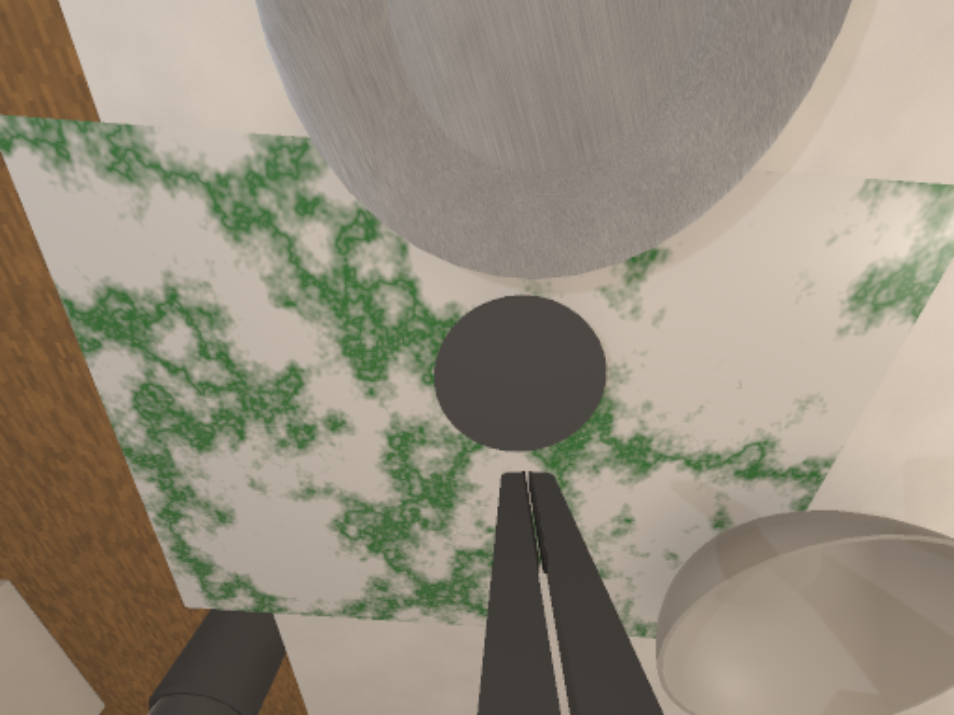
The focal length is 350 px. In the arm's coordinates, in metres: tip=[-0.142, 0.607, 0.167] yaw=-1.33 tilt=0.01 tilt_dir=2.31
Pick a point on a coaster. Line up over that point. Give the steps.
Coaster: at (520, 373)
Going straight down, the gripper lands at: (509, 368)
Offset right in the image ≈ 0.006 m
Offset up in the image ≈ -0.002 m
Image right, in the arm's axes = (cos(yaw), sin(yaw)) = (cos(-1.33), sin(-1.33)) = (0.238, -0.971)
Image up, in the arm's axes = (-sin(yaw), cos(yaw)) = (0.971, 0.238)
Move = offset right * image right + offset up * image up = 0.006 * (0.238, -0.971) + (-0.002) * (0.971, 0.238) = (-0.001, -0.006) m
Target = tip + move = (-0.142, 0.607) + (-0.001, -0.006) = (-0.143, 0.601) m
Distance to move = sqrt((-0.001)^2 + (-0.006)^2) = 0.006 m
Lined up already (within 0.02 m)? 0.006 < 0.02, so yes
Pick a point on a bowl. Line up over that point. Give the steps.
Bowl: at (811, 619)
Going straight down, the gripper lands at: (509, 368)
Offset right in the image ≈ 0.219 m
Offset up in the image ≈ -0.195 m
Image right, in the arm's axes = (cos(yaw), sin(yaw)) = (cos(-1.33), sin(-1.33)) = (0.238, -0.971)
Image up, in the arm's axes = (-sin(yaw), cos(yaw)) = (0.971, 0.238)
Move = offset right * image right + offset up * image up = 0.219 * (0.238, -0.971) + (-0.195) * (0.971, 0.238) = (-0.137, -0.259) m
Target = tip + move = (-0.142, 0.607) + (-0.137, -0.259) = (-0.279, 0.348) m
Distance to move = sqrt((-0.137)^2 + (-0.259)^2) = 0.293 m
Lined up already (within 0.02 m)? 0.293 >= 0.02, so no
